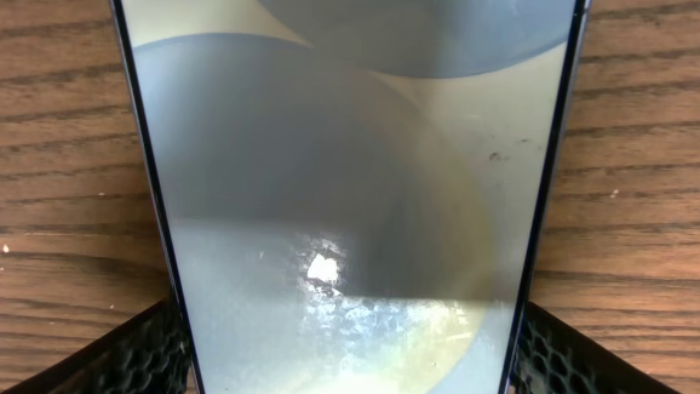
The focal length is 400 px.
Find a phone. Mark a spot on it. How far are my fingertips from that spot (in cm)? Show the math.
Where the fingertips would meet: pixel (350, 318), depth ≈ 9.5 cm
Phone: pixel (354, 178), depth ≈ 7.0 cm
Ahead = object depth − fingertip depth = 7.0 − 9.5 = -2.5 cm
Right of the fingertips ≈ 0.1 cm
Down from the fingertips ≈ -3.4 cm
Distance = √(ahead² + right² + down²) = √((-2.5)² + 0.1² + (-3.4)²) = 4.2 cm
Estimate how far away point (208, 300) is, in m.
0.084
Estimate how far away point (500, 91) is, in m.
0.063
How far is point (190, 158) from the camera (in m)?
0.070
